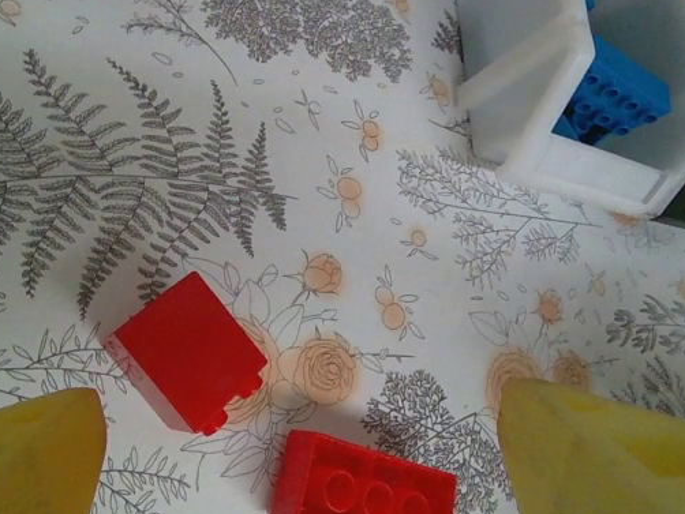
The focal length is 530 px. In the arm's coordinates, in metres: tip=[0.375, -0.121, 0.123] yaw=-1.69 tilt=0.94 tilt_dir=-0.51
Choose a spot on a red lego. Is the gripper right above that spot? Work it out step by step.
Red lego: at (339, 491)
Going straight down, the gripper lands at: (184, 420)
Gap right in the picture ≈ 0.058 m
Gap up in the picture ≈ -0.022 m
Picture right, in the arm's axes = (cos(yaw), sin(yaw)) = (cos(-1.69), sin(-1.69)) = (-0.119, -0.993)
Picture up, in the arm's axes = (-sin(yaw), cos(yaw)) = (0.993, -0.119)
Move = gap right × picture right + gap up × picture up = 0.058 × (-0.119, -0.993) + (-0.022) × (0.993, -0.119) = (-0.029, -0.055) m
Target = tip + move = (0.375, -0.121) + (-0.029, -0.055) = (0.346, -0.176) m
Length of the move = √((-0.029)² + (-0.055)²) = 0.062 m
Lined up (within 0.02 m)? 0.062 ≥ 0.02, so no
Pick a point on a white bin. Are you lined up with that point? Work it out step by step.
White bin: at (524, 21)
Going straight down, the gripper lands at: (184, 420)
Gap right in the picture ≈ 0.155 m
Gap up in the picture ≈ 0.188 m
Picture right, in the arm's axes = (cos(yaw), sin(yaw)) = (cos(-1.69), sin(-1.69)) = (-0.119, -0.993)
Picture up, in the arm's axes = (-sin(yaw), cos(yaw)) = (0.993, -0.119)
Move = gap right × picture right + gap up × picture up = 0.155 × (-0.119, -0.993) + 0.188 × (0.993, -0.119) = (0.168, -0.176) m
Target = tip + move = (0.375, -0.121) + (0.168, -0.176) = (0.543, -0.297) m
Length of the move = √(0.168² + (-0.176)²) = 0.243 m
Lined up (within 0.02 m)? 0.243 ≥ 0.02, so no
